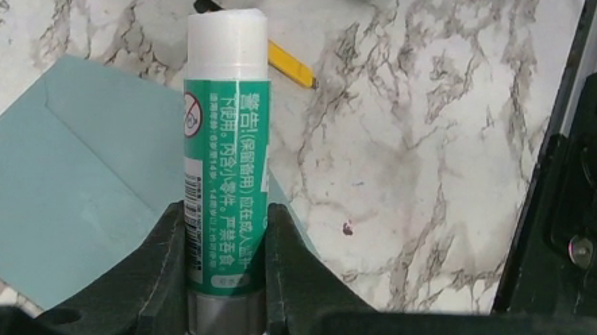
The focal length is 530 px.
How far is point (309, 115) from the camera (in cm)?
39.9
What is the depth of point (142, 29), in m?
0.37
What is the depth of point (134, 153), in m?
0.34
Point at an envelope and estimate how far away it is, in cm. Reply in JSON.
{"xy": [66, 183], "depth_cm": 32.2}
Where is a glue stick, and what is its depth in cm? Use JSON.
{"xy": [228, 42], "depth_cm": 10.7}
